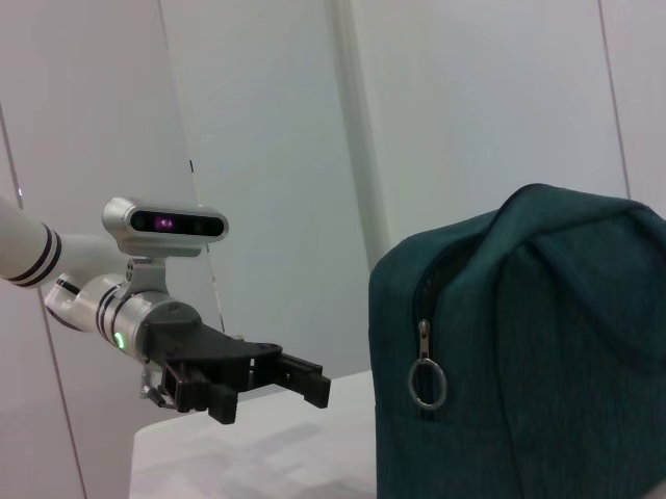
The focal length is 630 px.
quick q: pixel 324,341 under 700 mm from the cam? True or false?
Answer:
False.
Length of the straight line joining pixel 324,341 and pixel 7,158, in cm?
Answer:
Around 82.9 cm.
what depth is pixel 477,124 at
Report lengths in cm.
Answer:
Close to 94.9 cm.
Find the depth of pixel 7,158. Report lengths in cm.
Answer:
Pixel 7,158 sits about 139.9 cm away.
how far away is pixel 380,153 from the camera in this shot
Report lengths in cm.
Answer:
That's 131.8 cm.
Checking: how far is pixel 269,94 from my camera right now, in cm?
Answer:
That's 146.6 cm.
